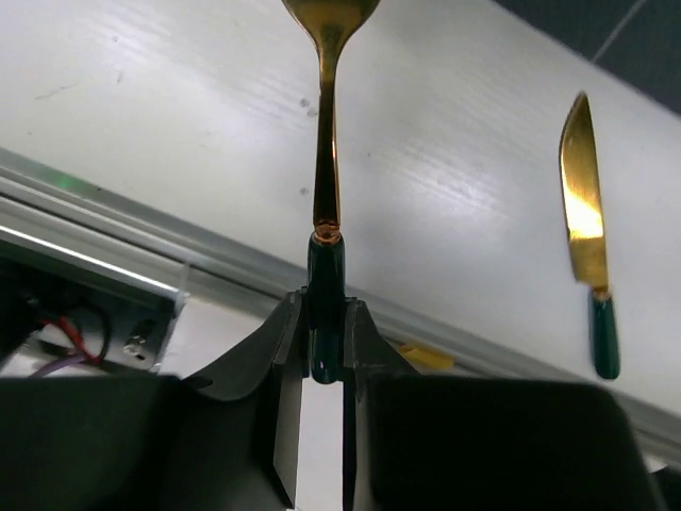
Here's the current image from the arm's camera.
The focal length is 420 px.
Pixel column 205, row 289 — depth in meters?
0.247
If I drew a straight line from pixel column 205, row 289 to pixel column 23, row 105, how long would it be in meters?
0.122
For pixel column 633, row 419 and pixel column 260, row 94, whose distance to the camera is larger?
pixel column 633, row 419
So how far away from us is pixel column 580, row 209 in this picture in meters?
0.199
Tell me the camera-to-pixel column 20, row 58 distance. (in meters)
0.166
